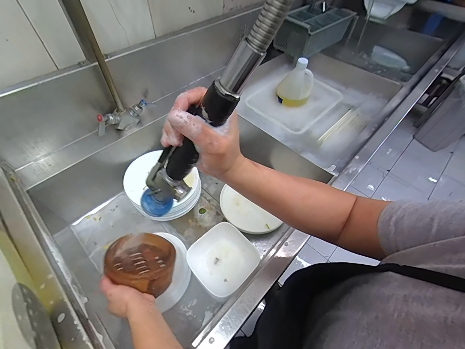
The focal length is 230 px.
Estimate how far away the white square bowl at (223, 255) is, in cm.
56.8
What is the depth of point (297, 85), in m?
0.877
